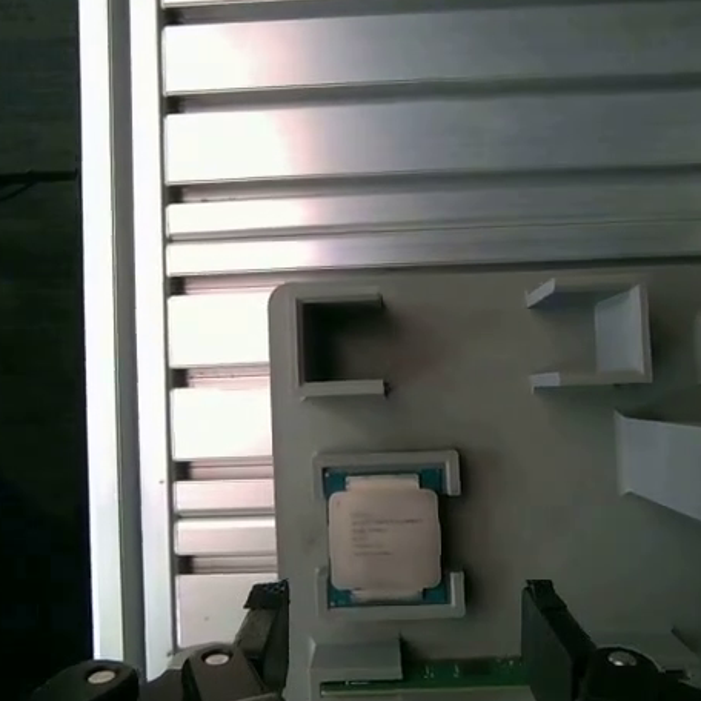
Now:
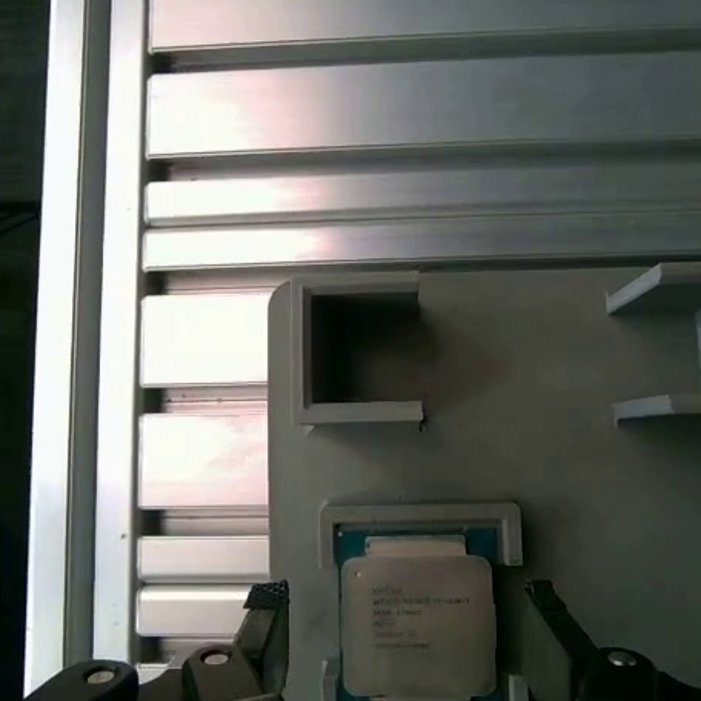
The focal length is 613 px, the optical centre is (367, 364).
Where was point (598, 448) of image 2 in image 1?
[519, 408]
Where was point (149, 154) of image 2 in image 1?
[168, 181]
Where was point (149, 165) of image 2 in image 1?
[168, 189]
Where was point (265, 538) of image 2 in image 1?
[270, 481]
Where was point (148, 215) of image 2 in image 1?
[169, 231]
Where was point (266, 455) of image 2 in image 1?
[269, 419]
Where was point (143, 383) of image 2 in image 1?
[172, 365]
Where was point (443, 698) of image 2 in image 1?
[403, 590]
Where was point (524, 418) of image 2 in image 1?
[464, 387]
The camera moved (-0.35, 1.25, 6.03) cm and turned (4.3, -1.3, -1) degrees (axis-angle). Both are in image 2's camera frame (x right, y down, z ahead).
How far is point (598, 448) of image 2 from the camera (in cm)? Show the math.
Same point in image 1: (519, 408)
Lens distortion: small
Without the rotation = (519, 408) rotated by (-4.3, 1.3, 1) degrees = (534, 458)
Disparity in x = 534 − 598 = -64 px
Pixels from centre = 534 − 367 = 167 px
Depth = (focal length × move right − pixels from centre × move ahead) ÷ disparity = (613 × (-0.35) − 167 × 6.03) ÷ (-64) = (-214.55 − 1007.01) ÷ (-64) = -1221.56 ÷ (-64) = 19.1 cm
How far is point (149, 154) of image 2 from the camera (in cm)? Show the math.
Same point in image 1: (168, 181)
Lens distortion: small
Without the rotation = (168, 181) rotated by (-4.3, 1.3, 1) degrees = (190, 228)
Disparity in y = 228 − 154 = 74 px
Pixels from centre = 228 − 364 = -136 px
Depth = (focal length × move down − pixels from centre × move ahead) ÷ disparity = (613 × 1.25 − (-136) × 6.03) ÷ 74 = (766.25 − (-820.08)) ÷ 74 = 1586.33 ÷ 74 = 21.4 cm
